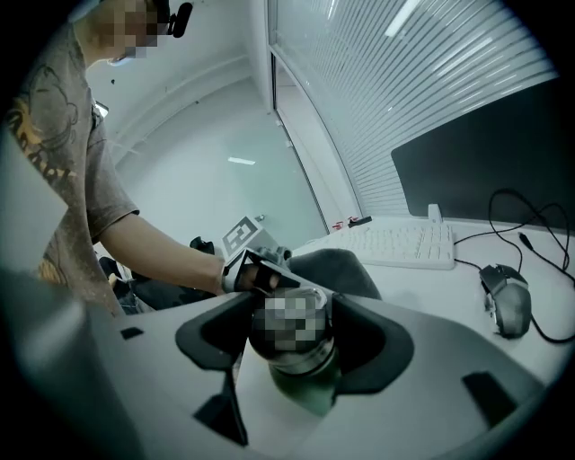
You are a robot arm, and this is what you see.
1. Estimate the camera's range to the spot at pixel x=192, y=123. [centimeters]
Approx. 161.4cm
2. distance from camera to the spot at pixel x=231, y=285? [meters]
Approx. 0.142m
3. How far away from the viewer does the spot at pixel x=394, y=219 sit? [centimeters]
Approx. 47.5cm
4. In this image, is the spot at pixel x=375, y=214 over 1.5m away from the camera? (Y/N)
N
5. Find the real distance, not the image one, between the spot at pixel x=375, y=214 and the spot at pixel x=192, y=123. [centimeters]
Approx. 279.0cm
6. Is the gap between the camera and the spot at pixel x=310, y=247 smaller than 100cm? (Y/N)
Y
